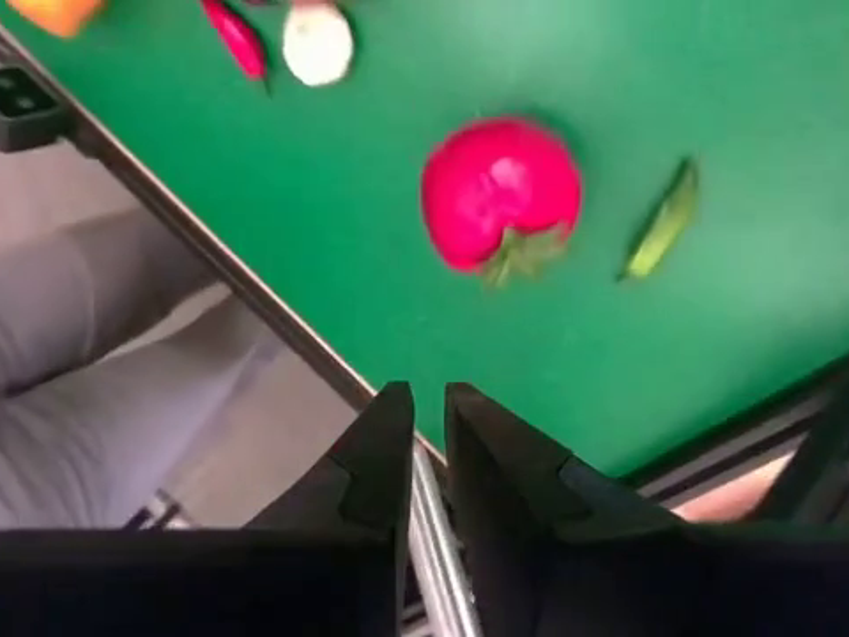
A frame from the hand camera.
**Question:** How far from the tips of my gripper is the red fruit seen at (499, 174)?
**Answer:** 14.5 cm.

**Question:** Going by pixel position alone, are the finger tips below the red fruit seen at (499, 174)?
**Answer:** Yes.

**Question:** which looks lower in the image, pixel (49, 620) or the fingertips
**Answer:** Pixel (49, 620).

